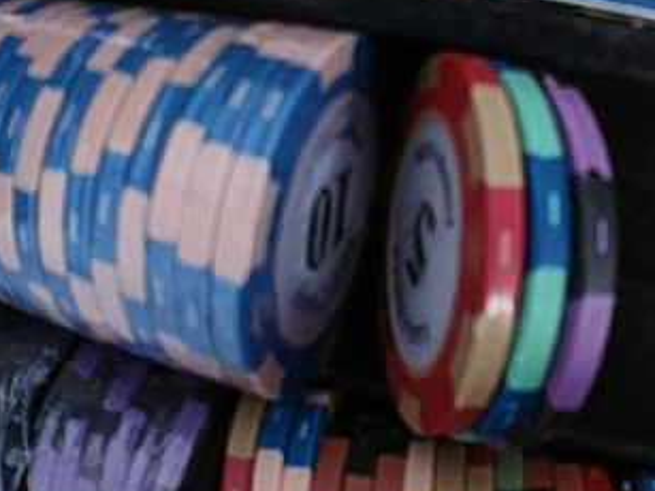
In this photo, does the point at column 24, row 272 lie less than 1.4 inches from the point the shot was taken from?

No

is the point at column 547, row 99 closer than 4.6 inches to the camera

Yes

What is the distance between the camera and the point at column 120, row 355? Report lengths in inches. A rough figure will do. Tell me briefly.

4 inches, roughly.

